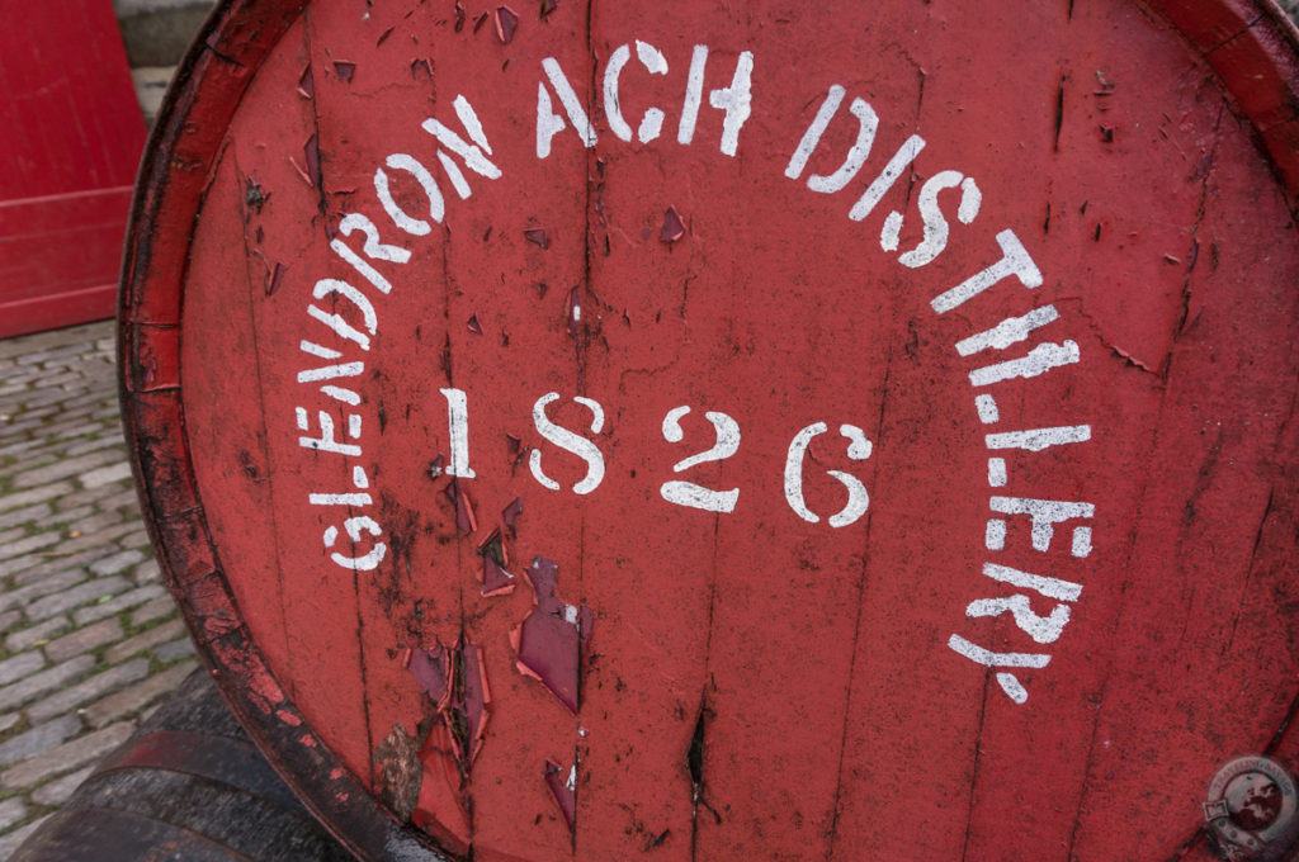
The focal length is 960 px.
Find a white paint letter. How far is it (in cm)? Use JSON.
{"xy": [717, 99], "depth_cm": 51.3}
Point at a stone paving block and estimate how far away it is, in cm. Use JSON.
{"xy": [89, 690], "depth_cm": 119.8}
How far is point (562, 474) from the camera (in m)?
0.596
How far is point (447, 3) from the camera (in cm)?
53.1
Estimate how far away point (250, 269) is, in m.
0.608
